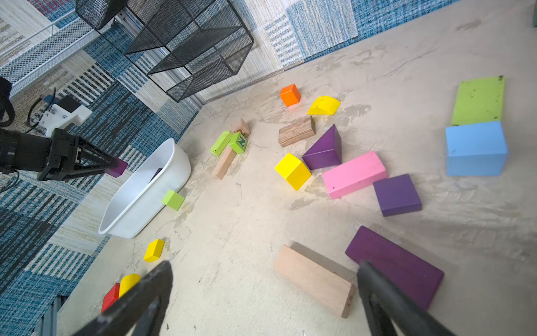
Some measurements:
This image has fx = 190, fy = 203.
- from the fingertips to the pink bar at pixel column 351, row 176, what's the x, y, z offset in centimeters? axes are x right, y down, z forward.
= [9.3, -4.0, 10.9]
